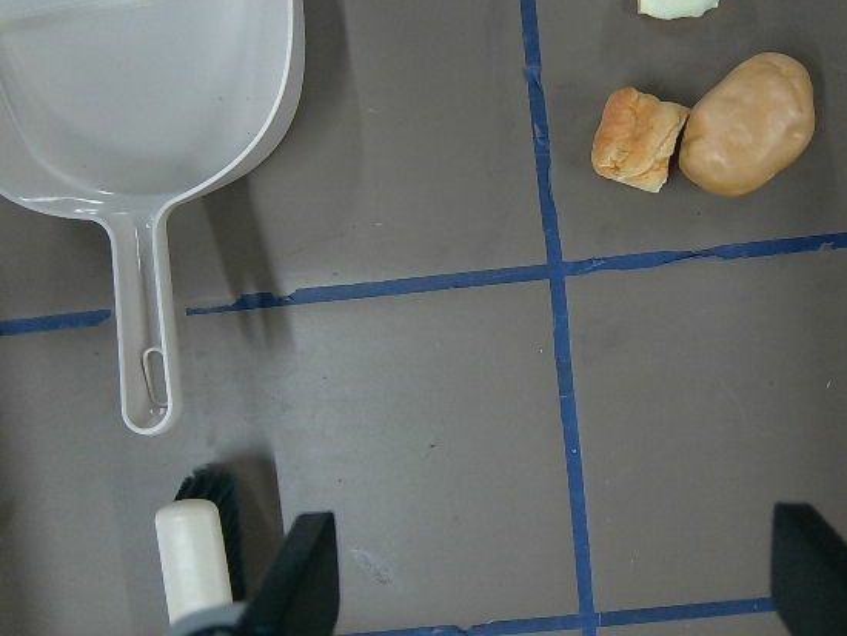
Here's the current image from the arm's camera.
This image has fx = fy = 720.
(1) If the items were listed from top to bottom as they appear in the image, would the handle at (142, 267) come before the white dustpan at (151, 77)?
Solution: No
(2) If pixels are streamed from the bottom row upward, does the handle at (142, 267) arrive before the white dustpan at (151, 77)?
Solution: Yes
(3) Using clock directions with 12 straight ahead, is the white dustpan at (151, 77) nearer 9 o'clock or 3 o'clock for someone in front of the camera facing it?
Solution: 3 o'clock
